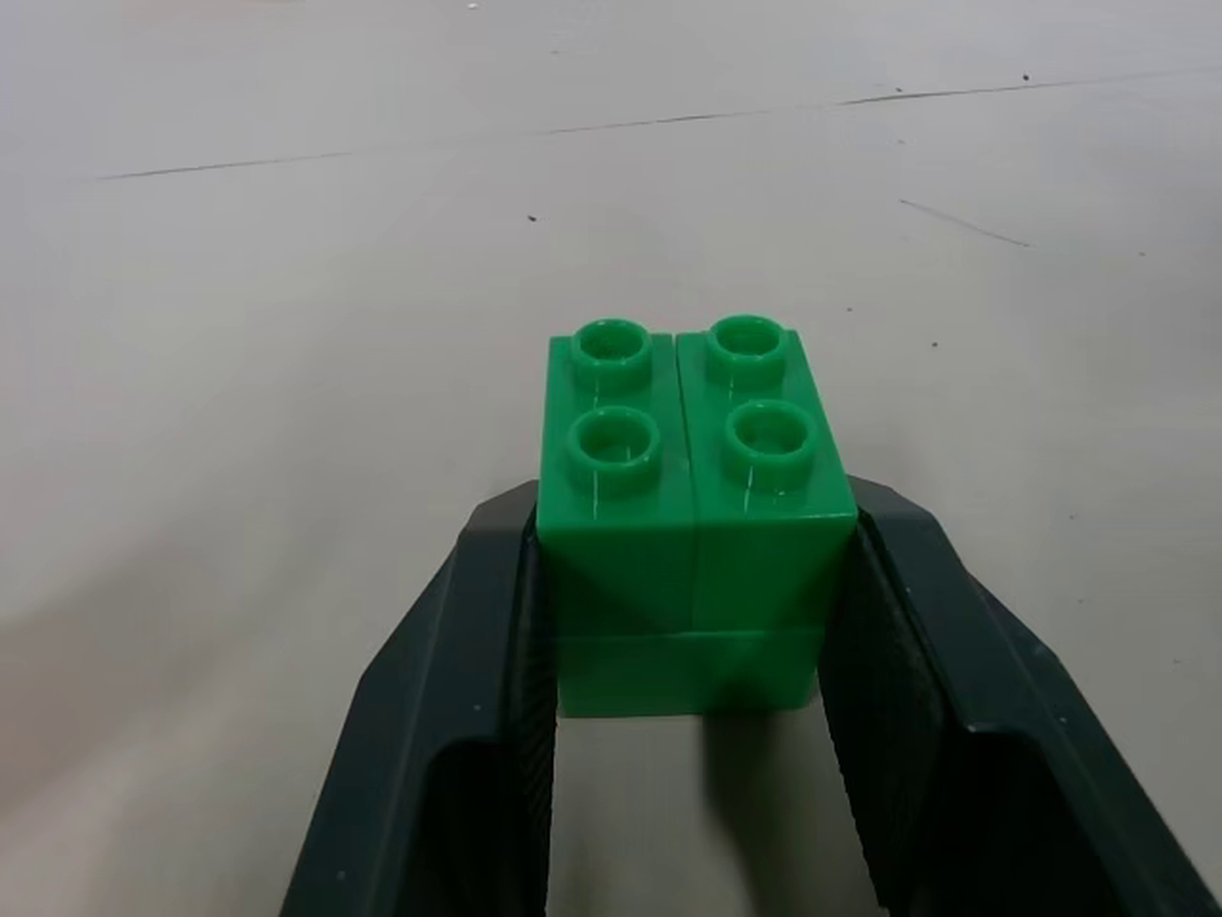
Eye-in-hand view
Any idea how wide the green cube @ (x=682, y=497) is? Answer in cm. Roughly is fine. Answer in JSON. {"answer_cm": 3}
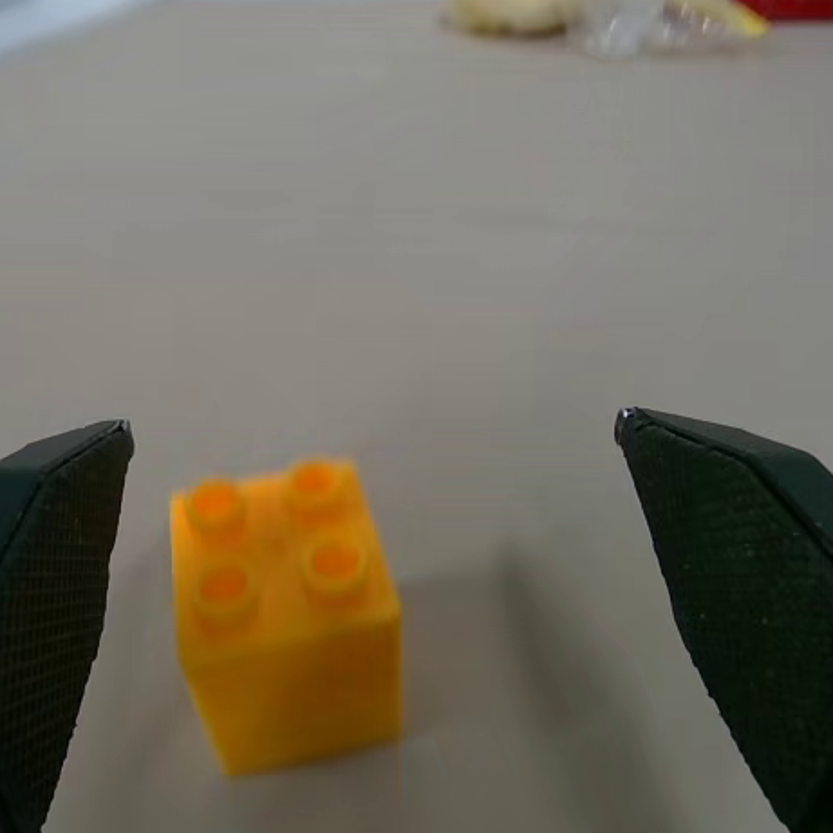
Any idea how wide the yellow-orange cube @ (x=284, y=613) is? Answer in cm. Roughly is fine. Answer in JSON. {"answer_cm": 3}
